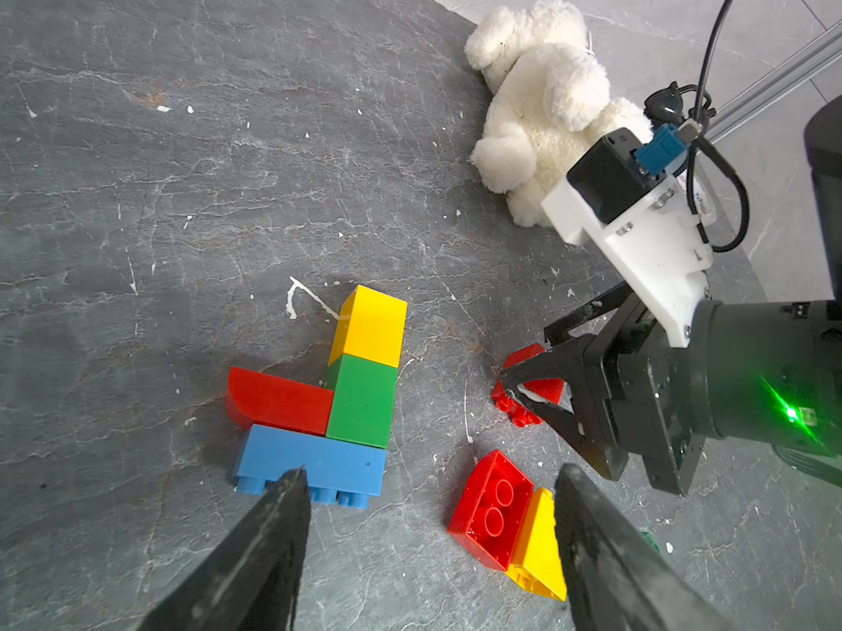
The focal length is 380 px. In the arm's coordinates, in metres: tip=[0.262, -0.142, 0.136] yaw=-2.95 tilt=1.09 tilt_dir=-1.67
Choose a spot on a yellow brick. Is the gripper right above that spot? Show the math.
Yellow brick: at (371, 314)
Spot straight below the gripper: (326, 507)
Gap right in the picture ≈ 0.010 m
Gap up in the picture ≈ 0.088 m
Picture right, in the arm's axes = (cos(yaw), sin(yaw)) = (cos(-2.95), sin(-2.95)) = (-0.982, -0.190)
Picture up, in the arm's axes = (-sin(yaw), cos(yaw)) = (0.190, -0.982)
Move = gap right · picture right + gap up · picture up = 0.010 · (-0.982, -0.190) + 0.088 · (0.190, -0.982) = (0.007, -0.088) m
Goal = tip + move = (0.262, -0.142) + (0.007, -0.088) = (0.269, -0.230) m
Distance to move = √(0.007² + (-0.088)²) = 0.088 m
Lined up (within 0.02 m)? 0.088 ≥ 0.02, so no
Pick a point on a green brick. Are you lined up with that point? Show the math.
Green brick: at (360, 380)
Spot straight below the gripper: (326, 507)
Gap right in the picture ≈ 0.007 m
Gap up in the picture ≈ 0.053 m
Picture right, in the arm's axes = (cos(yaw), sin(yaw)) = (cos(-2.95), sin(-2.95)) = (-0.982, -0.190)
Picture up, in the arm's axes = (-sin(yaw), cos(yaw)) = (0.190, -0.982)
Move = gap right · picture right + gap up · picture up = 0.007 · (-0.982, -0.190) + 0.053 · (0.190, -0.982) = (0.003, -0.053) m
Goal = tip + move = (0.262, -0.142) + (0.003, -0.053) = (0.265, -0.195) m
Distance to move = √(0.003² + (-0.053)²) = 0.053 m
Lined up (within 0.02 m)? 0.053 ≥ 0.02, so no
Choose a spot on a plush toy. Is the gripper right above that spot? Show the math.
Plush toy: at (550, 114)
Spot straight below the gripper: (326, 507)
Gap right in the picture ≈ 0.116 m
Gap up in the picture ≈ 0.243 m
Picture right, in the arm's axes = (cos(yaw), sin(yaw)) = (cos(-2.95), sin(-2.95)) = (-0.982, -0.190)
Picture up, in the arm's axes = (-sin(yaw), cos(yaw)) = (0.190, -0.982)
Move = gap right · picture right + gap up · picture up = 0.116 · (-0.982, -0.190) + 0.243 · (0.190, -0.982) = (-0.068, -0.261) m
Goal = tip + move = (0.262, -0.142) + (-0.068, -0.261) = (0.194, -0.403) m
Distance to move = √((-0.068)² + (-0.261)²) = 0.270 m
Lined up (within 0.02 m)? 0.270 ≥ 0.02, so no
